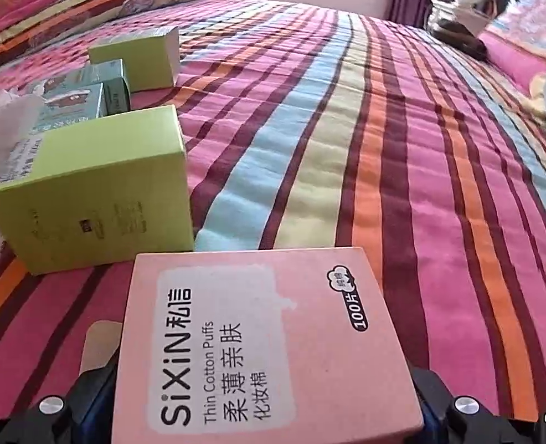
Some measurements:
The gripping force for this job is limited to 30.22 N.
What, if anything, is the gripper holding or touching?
A pink box of cotton puffs.
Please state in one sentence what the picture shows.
The picture shows several small boxes, including a pink box of cotton puffs at the front, on a colourful striped fabric surface.
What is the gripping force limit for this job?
30.22 N.
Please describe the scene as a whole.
A surface covered with multicoloured striped fabric extends across the view. A pink box labelled as thin cotton puffs is in the foreground between the dark parts of the gripper, while green and teal boxes stand on the left. Part of a pink item is visible at the upper right.
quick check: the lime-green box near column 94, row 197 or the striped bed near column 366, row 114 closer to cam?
the lime-green box
